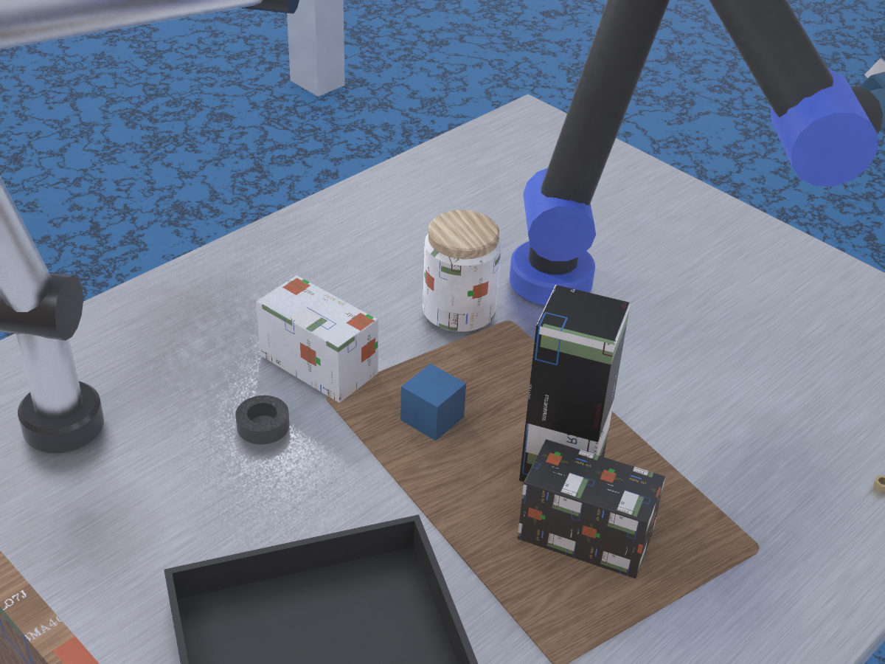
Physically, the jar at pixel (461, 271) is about 0.14 m in length.
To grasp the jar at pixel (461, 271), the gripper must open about 0.09 m.
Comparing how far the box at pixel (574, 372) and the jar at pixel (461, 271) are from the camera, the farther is the jar.
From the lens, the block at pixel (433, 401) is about 1.26 m away.
